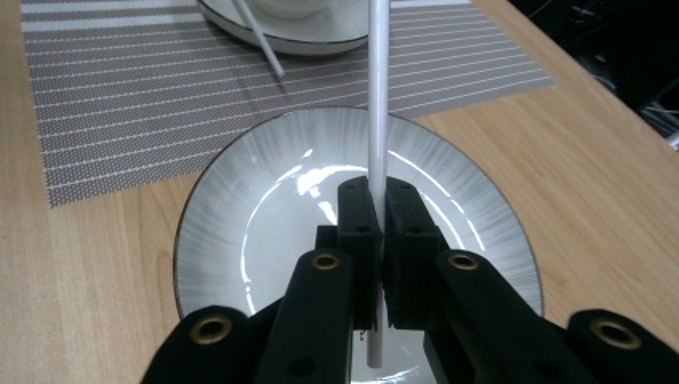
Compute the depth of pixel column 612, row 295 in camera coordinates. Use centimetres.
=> 23.5
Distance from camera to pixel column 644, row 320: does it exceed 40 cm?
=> No
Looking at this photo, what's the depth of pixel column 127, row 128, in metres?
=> 0.220
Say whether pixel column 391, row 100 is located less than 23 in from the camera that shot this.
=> Yes
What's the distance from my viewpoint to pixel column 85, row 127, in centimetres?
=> 21.4
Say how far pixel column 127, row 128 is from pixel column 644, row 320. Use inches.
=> 14.2
